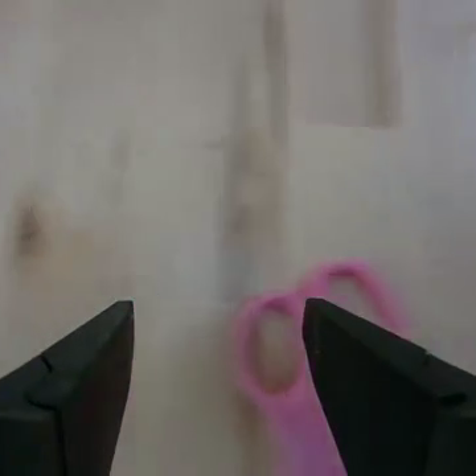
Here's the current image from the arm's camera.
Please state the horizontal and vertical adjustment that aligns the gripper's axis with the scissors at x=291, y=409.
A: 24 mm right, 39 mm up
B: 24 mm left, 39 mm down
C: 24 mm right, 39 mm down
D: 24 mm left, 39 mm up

C

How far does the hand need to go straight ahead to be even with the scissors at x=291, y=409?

11 mm.

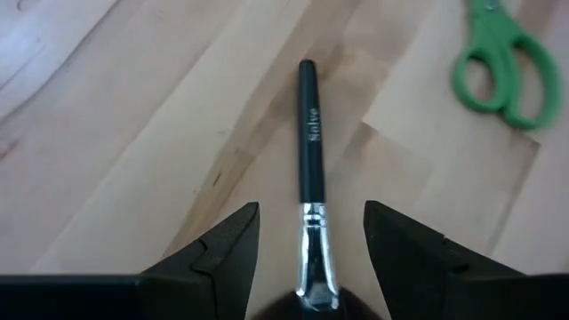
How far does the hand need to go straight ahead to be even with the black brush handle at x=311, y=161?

31 mm.

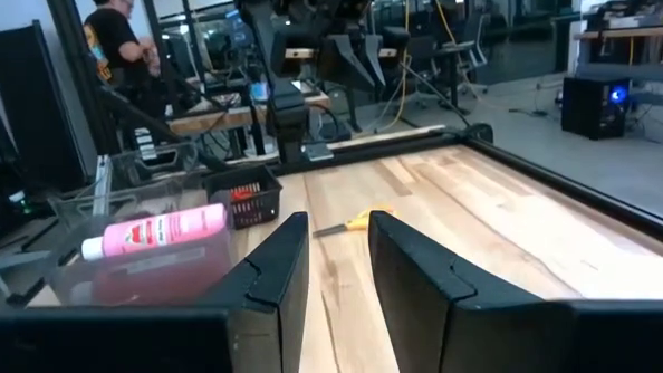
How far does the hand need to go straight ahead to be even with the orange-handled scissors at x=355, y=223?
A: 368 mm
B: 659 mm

A

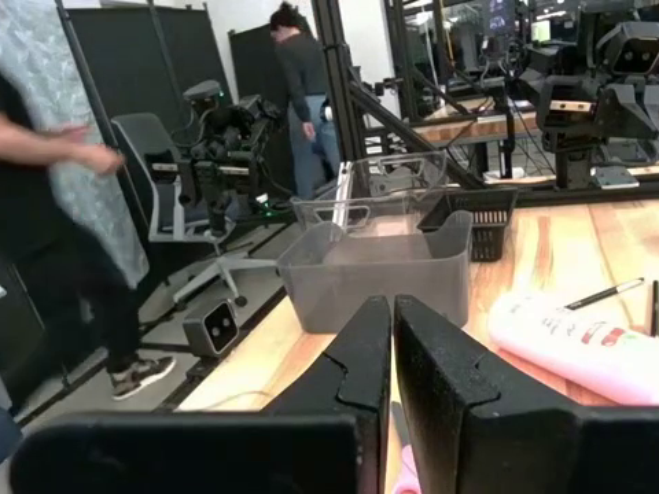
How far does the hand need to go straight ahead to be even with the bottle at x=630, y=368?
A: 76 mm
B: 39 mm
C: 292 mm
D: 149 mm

D

